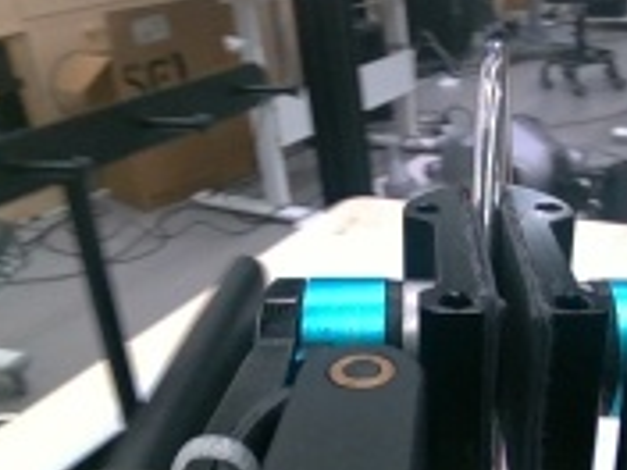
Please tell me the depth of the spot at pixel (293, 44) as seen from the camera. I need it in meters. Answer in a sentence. The estimated depth of the spot at pixel (293, 44) from the camera is 2.428 m.
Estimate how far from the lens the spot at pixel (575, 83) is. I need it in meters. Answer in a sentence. From where the picture was taken, the spot at pixel (575, 83) is about 3.431 m away.
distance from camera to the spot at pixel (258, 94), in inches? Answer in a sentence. Relative to the camera, the spot at pixel (258, 94) sits at a depth of 16.3 in.
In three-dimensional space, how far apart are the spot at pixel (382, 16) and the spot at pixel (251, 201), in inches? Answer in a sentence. Measured in 3D, the distance from the spot at pixel (382, 16) to the spot at pixel (251, 201) is 34.3 in.
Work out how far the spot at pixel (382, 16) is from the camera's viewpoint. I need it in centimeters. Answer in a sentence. Along the camera's viewing axis, the spot at pixel (382, 16) is 283.4 cm out.
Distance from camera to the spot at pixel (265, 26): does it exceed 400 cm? No.
